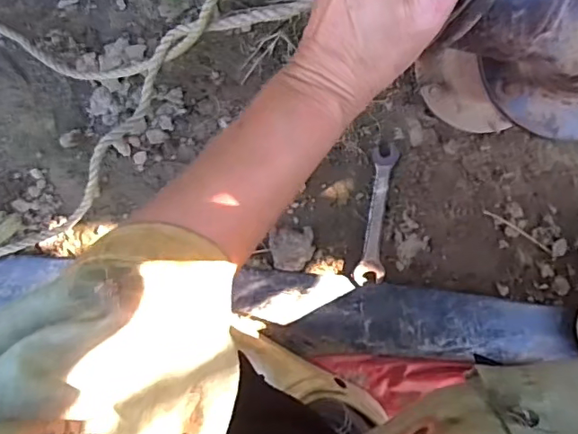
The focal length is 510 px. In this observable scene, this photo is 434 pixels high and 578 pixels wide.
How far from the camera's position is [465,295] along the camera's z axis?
605 mm

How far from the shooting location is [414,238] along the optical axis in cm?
59.8

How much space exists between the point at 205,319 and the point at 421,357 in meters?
0.430

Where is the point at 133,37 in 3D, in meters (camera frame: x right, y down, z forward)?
(-0.168, -0.195, 0.529)

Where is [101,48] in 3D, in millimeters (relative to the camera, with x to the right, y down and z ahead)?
(-203, -184, 532)

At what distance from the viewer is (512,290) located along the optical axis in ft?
2.013

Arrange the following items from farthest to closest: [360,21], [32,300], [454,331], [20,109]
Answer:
[454,331], [20,109], [360,21], [32,300]

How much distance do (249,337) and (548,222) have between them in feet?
1.195

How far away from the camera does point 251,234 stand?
0.796 feet

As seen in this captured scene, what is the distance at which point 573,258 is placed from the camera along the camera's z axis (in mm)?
616

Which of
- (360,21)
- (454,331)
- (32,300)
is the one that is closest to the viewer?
(32,300)

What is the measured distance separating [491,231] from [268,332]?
279mm

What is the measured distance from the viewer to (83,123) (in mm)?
544

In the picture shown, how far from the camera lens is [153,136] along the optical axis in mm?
557

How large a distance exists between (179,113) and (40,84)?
0.502ft

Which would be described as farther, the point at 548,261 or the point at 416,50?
the point at 548,261

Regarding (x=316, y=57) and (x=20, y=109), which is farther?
(x=20, y=109)

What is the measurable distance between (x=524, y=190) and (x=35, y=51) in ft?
1.834

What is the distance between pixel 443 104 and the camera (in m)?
0.561

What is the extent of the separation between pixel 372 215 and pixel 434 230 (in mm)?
77

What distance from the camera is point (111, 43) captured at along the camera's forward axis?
1.732 ft

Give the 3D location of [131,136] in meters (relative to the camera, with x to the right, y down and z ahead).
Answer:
(-0.173, -0.090, 0.549)

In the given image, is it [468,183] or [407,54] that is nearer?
[407,54]
